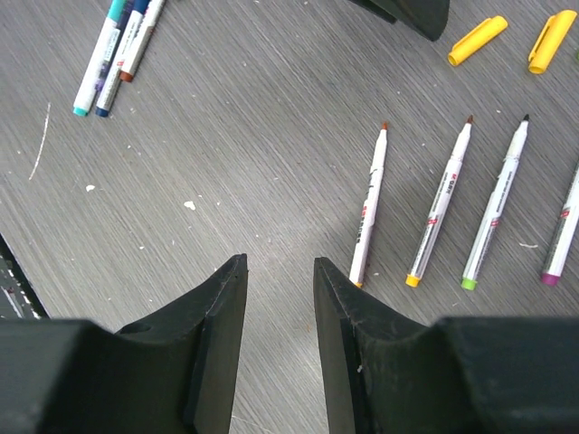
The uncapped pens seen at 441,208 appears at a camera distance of 26.4 cm.
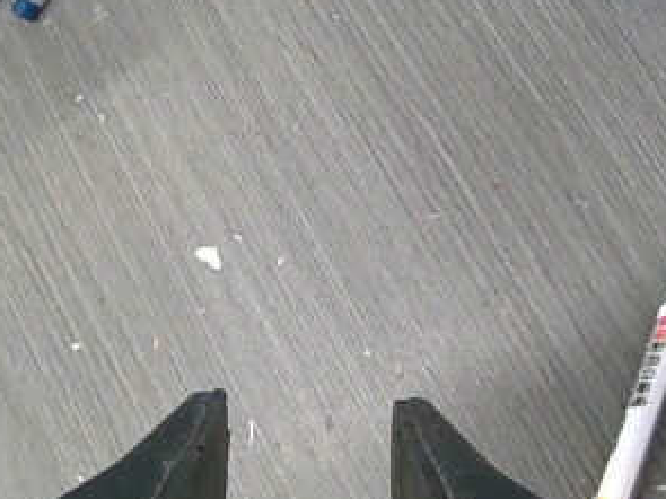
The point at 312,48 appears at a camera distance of 32.0 cm.
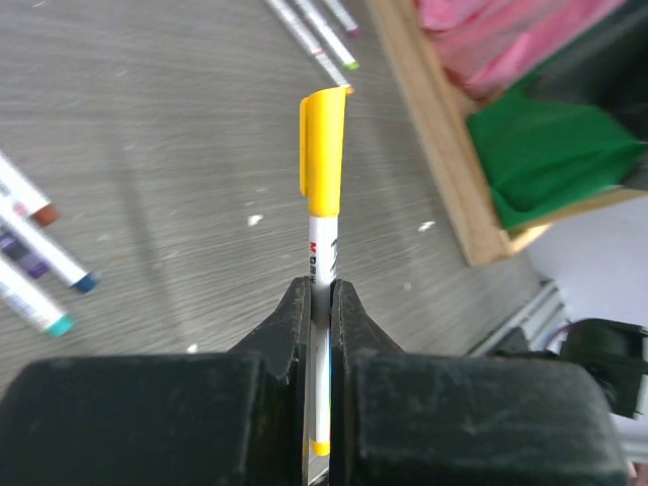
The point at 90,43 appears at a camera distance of 25.1 cm.
